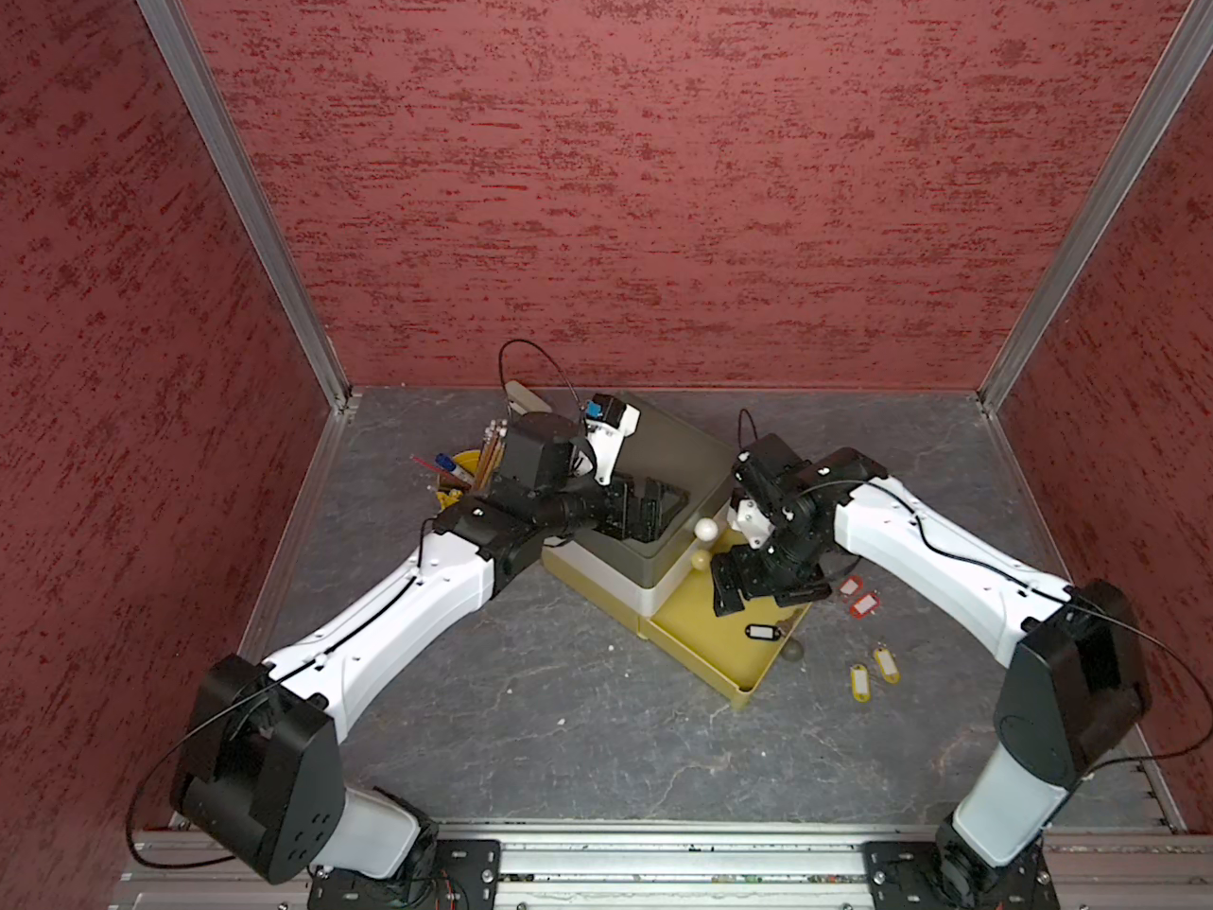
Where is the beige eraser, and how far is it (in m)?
(516, 395), 1.184 m
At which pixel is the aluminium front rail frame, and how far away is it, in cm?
(573, 901), 74.4 cm
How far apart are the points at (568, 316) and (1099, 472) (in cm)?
83.9
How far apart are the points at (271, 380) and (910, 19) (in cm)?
100.1
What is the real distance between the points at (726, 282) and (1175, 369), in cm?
60.5
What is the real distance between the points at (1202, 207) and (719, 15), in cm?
62.0
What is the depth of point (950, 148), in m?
0.925
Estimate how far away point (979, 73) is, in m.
0.850
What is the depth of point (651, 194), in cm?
97.6
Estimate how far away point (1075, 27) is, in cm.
81.2
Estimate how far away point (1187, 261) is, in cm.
84.4
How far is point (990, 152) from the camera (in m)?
0.927
